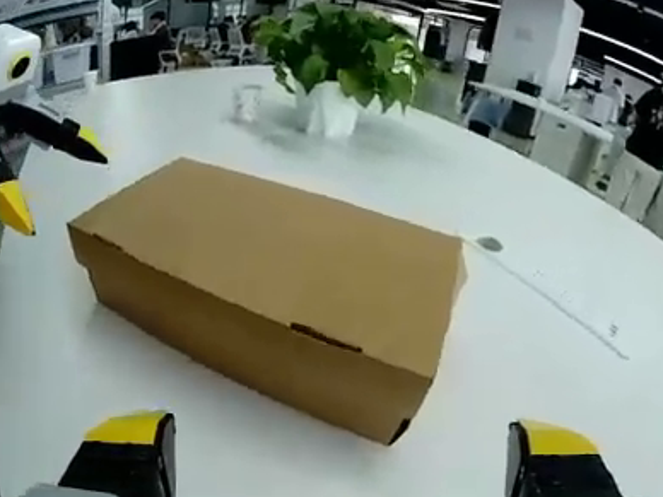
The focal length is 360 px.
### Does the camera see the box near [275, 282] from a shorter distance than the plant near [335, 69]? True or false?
true

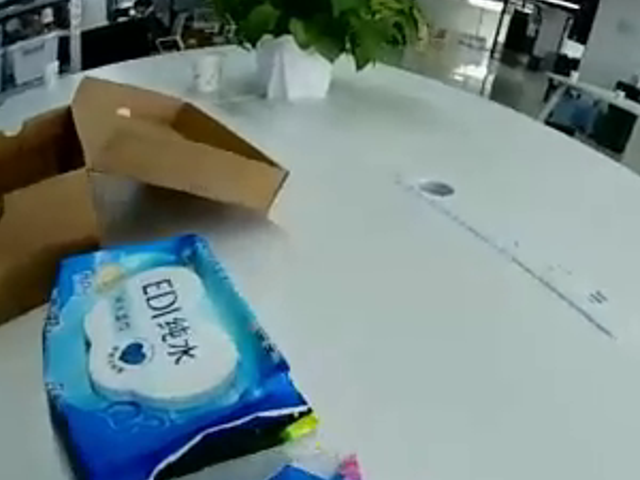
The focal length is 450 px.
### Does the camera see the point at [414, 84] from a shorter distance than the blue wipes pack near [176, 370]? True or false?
false

